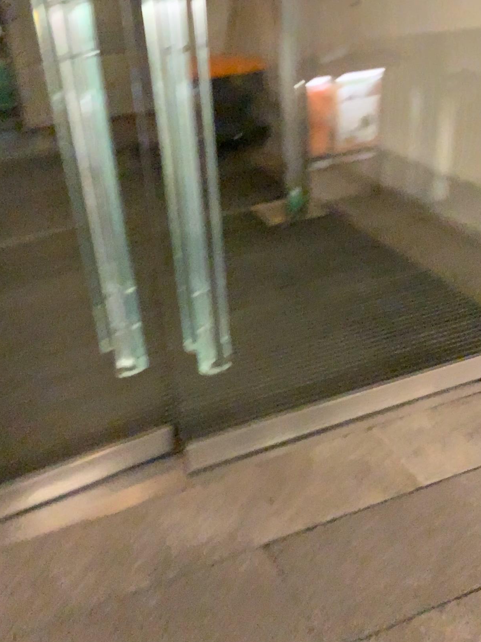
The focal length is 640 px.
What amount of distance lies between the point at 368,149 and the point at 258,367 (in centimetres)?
229

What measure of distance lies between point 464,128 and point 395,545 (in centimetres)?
236

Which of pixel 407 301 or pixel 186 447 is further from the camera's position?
pixel 407 301

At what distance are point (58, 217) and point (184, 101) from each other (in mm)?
3144

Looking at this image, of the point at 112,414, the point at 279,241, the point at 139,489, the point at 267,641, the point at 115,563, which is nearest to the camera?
the point at 267,641

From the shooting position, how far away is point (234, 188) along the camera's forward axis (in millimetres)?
4668

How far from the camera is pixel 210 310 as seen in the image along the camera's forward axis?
1.95 metres

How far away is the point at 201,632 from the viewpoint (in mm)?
1635

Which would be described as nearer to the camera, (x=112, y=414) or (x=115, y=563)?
(x=115, y=563)

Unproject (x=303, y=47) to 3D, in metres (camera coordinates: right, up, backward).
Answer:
(0.46, 2.01, -4.64)

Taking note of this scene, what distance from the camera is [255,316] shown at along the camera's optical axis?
305 cm

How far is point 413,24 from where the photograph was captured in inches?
139

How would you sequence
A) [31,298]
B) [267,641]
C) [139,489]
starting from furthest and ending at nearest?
1. [31,298]
2. [139,489]
3. [267,641]

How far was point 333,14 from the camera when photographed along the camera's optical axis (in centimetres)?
422

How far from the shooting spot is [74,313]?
3203 mm

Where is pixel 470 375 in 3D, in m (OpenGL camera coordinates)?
(0.88, -0.21, -2.47)

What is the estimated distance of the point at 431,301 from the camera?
3077mm

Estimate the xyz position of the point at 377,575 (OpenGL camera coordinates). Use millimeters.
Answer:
(371, -688, -1758)

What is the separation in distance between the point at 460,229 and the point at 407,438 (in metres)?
1.80

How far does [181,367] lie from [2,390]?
0.74 m

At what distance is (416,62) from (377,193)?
39.7 inches

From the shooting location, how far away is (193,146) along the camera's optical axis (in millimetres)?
1621

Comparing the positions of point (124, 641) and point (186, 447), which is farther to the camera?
point (186, 447)
